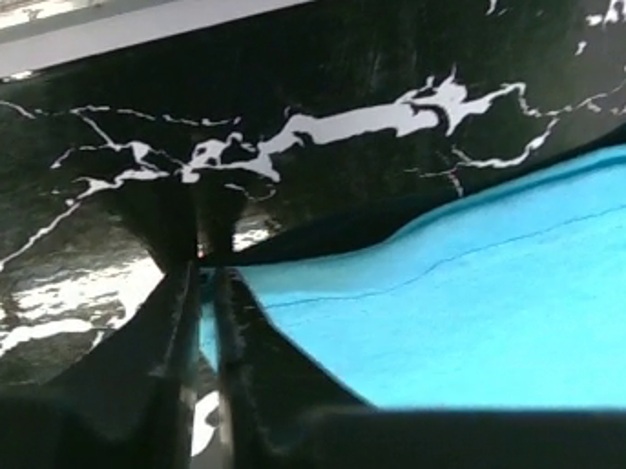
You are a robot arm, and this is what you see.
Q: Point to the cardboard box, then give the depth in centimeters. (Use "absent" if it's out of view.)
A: absent
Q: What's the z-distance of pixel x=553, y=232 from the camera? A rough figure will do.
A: 16 centimetres from the camera.
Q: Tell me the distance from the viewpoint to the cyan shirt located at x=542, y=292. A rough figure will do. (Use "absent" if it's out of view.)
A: Somewhere near 17 centimetres.
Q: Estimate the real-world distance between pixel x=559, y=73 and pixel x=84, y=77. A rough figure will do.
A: It comes to 9 centimetres.
